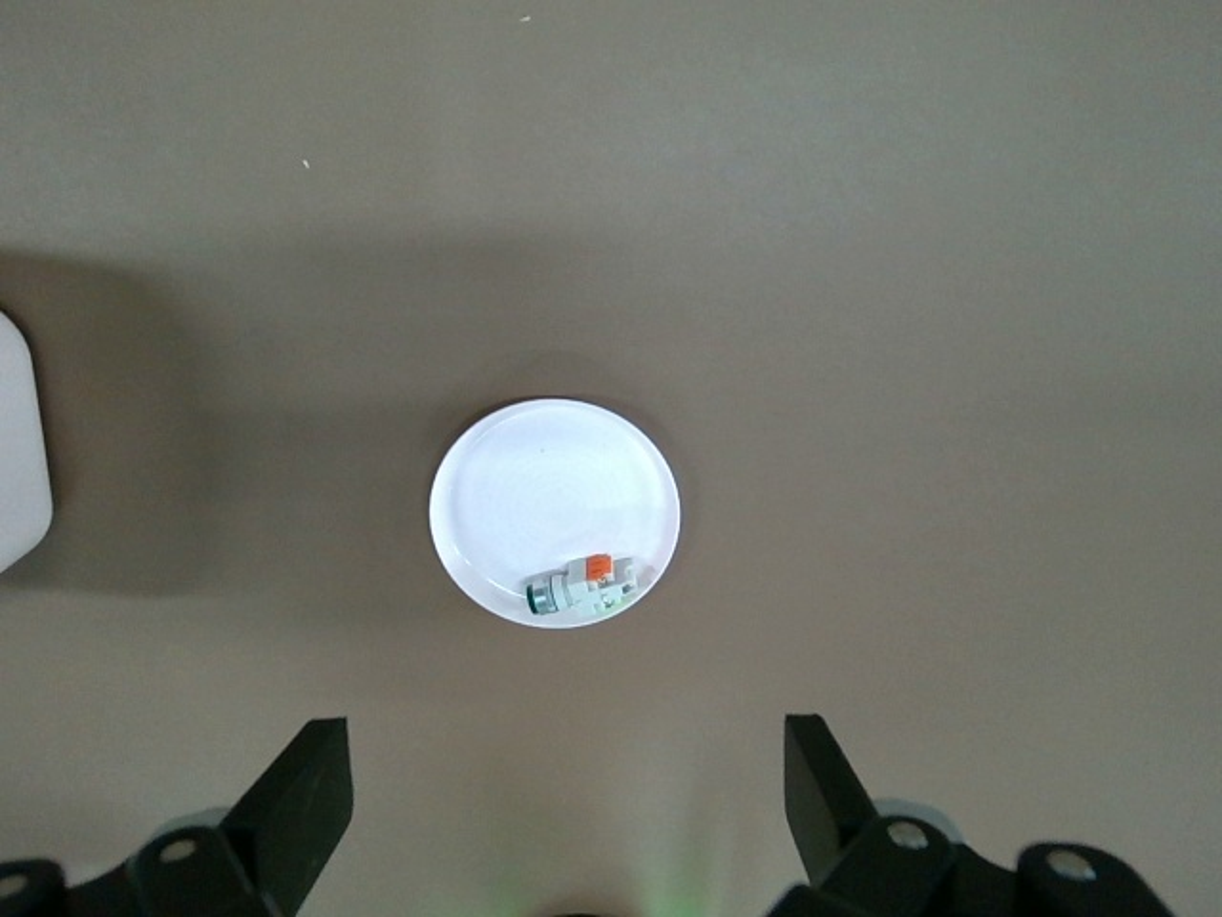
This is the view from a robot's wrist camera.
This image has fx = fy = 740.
Query: Looking at the pink plate, how wide is it?
(A) 18.3 centimetres
(B) 75.7 centimetres
(C) 37.2 centimetres
Result: (A) 18.3 centimetres
Query: I'd like to know the distance between the pink plate at (554,497) and the box at (21,440).
(A) 57.9 centimetres
(B) 36.4 centimetres
Result: (B) 36.4 centimetres
Query: Quick one: depth of the pink plate?
(A) 55.6 centimetres
(B) 15.4 centimetres
(C) 29.3 centimetres
(D) 105.8 centimetres
Result: (A) 55.6 centimetres
Query: How far into the scene is the box, counting from the camera?
(A) 14.9 centimetres
(B) 49.6 centimetres
(C) 27.2 centimetres
Result: (B) 49.6 centimetres
